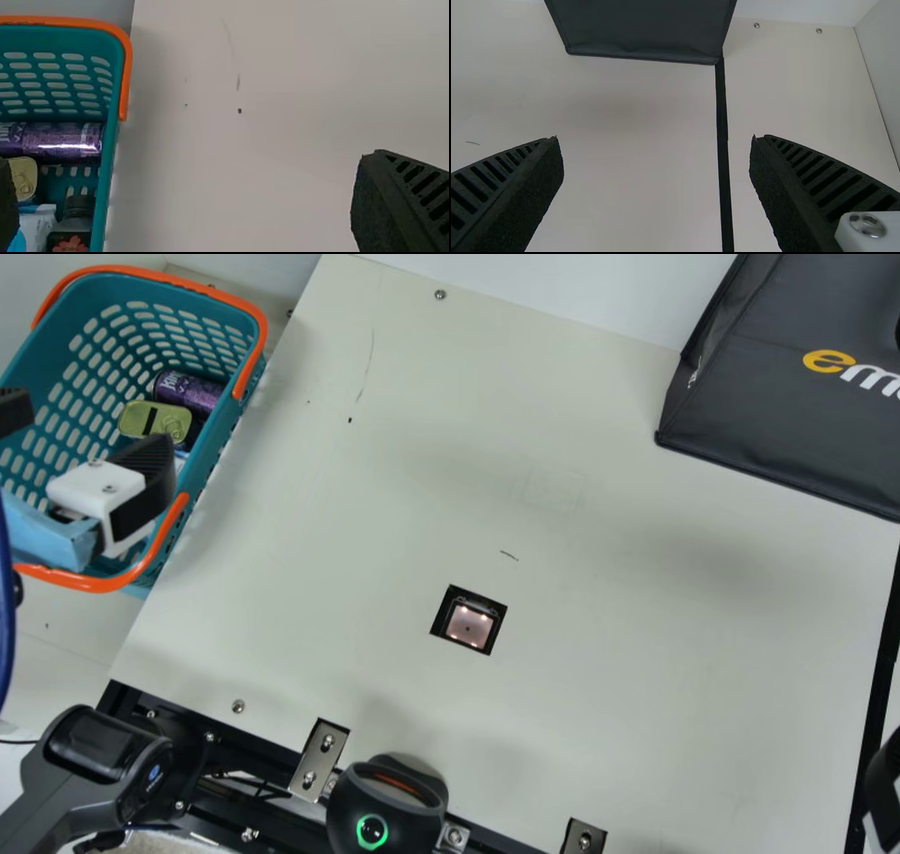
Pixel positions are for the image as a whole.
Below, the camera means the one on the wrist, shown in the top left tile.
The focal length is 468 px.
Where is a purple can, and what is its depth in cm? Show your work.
Position in the image: (45, 140)
Opposite edges: (43, 122), (43, 158)
Size in pixels = 158 - 122 = 36 px
Real size ≈ 4.5 cm
Distance from the camera = focal length · real size / size in pixels = 468 · 4.5 / 36 = 58.5 cm
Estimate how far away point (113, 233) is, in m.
0.444
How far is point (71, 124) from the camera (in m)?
0.593
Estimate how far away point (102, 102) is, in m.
0.610
